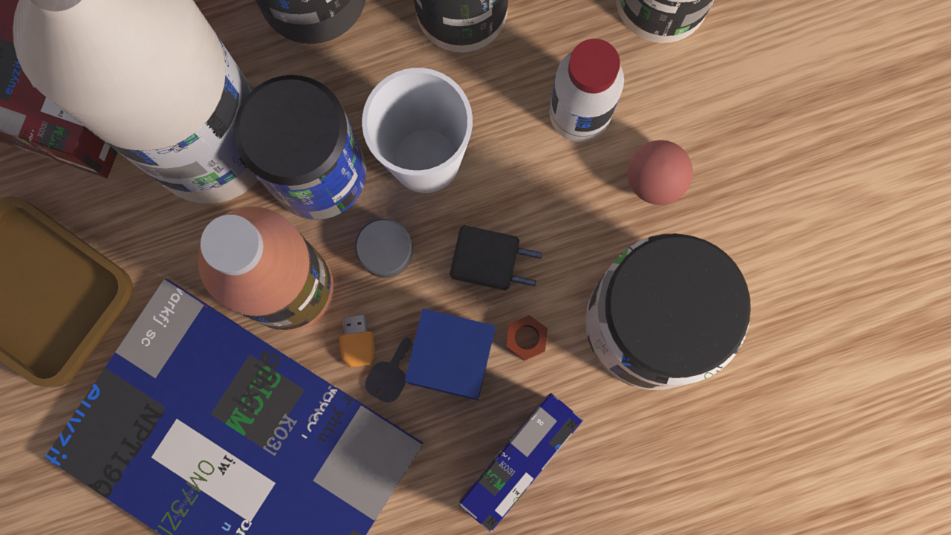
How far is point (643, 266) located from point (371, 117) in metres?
0.19

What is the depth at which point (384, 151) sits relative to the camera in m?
0.77

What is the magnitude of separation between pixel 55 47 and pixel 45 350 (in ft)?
1.01

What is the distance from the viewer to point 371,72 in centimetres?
82.7

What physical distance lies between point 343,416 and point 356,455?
0.088 ft

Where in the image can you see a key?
(388, 375)

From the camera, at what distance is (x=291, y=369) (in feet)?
2.58

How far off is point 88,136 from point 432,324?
249mm

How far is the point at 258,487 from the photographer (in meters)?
0.78

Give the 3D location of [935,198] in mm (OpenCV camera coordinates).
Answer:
(310, -46, 811)

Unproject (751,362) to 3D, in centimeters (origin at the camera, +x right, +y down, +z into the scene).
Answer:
(18.3, 6.3, 79.7)

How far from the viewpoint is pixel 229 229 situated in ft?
2.04

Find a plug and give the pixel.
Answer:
[488,258]

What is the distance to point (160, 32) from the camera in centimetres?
57.2

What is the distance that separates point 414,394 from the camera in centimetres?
79.6

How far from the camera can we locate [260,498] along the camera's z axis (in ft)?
2.55
